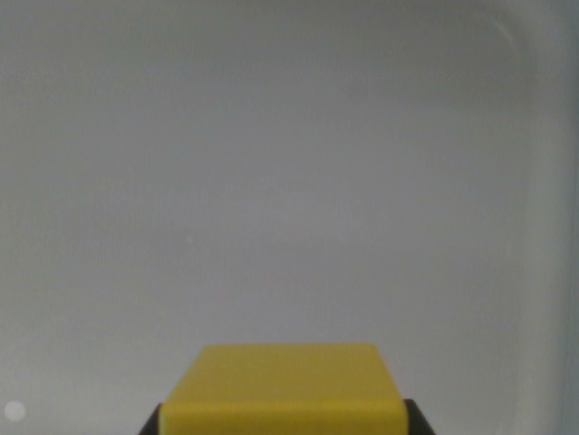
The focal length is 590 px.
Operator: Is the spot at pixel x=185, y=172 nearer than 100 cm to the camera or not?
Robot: Yes
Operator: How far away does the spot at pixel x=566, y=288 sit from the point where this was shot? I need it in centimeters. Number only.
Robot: 42.1
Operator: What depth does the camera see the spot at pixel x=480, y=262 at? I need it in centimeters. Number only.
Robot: 42.2
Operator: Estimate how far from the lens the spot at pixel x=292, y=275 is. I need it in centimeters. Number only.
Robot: 42.8
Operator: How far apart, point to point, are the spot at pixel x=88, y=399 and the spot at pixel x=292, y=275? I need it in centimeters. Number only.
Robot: 17.6
